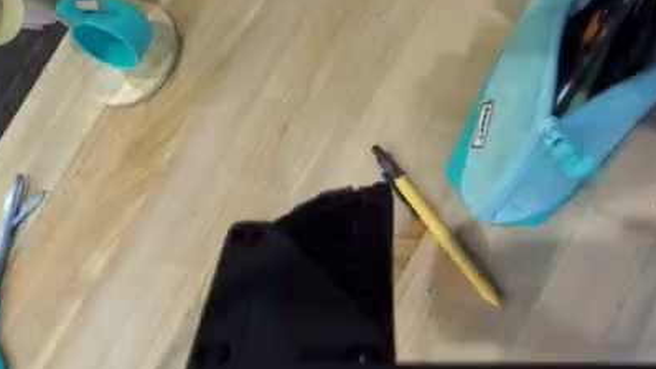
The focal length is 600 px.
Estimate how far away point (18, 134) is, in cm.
56.8
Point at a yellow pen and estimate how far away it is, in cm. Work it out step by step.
Position in the image: (445, 236)
Endpoints: (372, 147), (498, 304)
Span in pixels = √((498 - 372)² + (304 - 147)²) = 201 px
Real span ≈ 14.7 cm
Depth = focal length · real span / span in pixels = 600 · 14.7 / 201 = 43.9 cm
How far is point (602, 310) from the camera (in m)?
0.40
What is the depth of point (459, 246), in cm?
42.6
